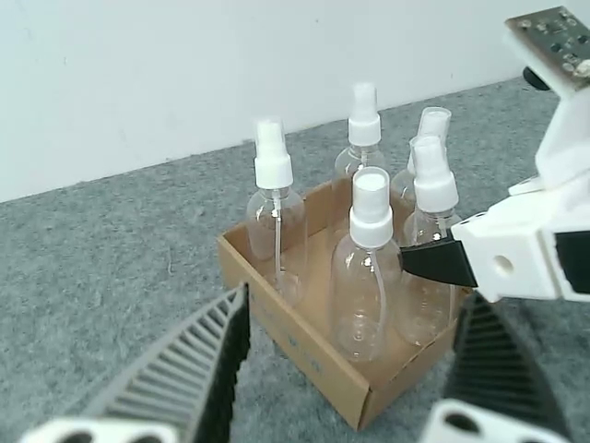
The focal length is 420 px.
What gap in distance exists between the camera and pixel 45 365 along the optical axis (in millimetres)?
349

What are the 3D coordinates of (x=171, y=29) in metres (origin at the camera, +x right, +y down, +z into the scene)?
(-0.137, -0.222, 0.490)

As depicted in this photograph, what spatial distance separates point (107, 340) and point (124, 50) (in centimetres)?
32.2

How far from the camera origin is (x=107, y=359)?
1.158ft

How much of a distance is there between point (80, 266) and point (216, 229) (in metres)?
0.14

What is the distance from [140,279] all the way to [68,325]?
72 millimetres

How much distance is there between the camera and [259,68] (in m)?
0.55

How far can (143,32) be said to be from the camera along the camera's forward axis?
48.0cm

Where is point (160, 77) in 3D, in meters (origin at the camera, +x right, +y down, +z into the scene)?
(-0.157, -0.174, 0.513)

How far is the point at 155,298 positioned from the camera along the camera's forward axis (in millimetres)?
395

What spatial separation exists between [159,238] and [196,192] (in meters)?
0.08

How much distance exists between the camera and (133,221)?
0.47m

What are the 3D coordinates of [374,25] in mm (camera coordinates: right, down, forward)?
(118, -269, 580)

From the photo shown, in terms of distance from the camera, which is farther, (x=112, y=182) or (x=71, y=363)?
(x=112, y=182)

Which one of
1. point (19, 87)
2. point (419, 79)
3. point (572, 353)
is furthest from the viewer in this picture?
point (419, 79)

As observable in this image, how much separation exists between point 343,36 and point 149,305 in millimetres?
427

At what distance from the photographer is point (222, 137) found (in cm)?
59.5

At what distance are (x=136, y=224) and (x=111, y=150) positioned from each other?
0.13 metres

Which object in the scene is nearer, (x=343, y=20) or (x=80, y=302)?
(x=80, y=302)

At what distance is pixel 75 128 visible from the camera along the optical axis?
0.51 m

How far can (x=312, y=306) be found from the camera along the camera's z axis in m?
0.39

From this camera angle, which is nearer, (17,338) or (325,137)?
(17,338)

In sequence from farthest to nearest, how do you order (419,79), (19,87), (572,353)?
(419,79) > (19,87) > (572,353)
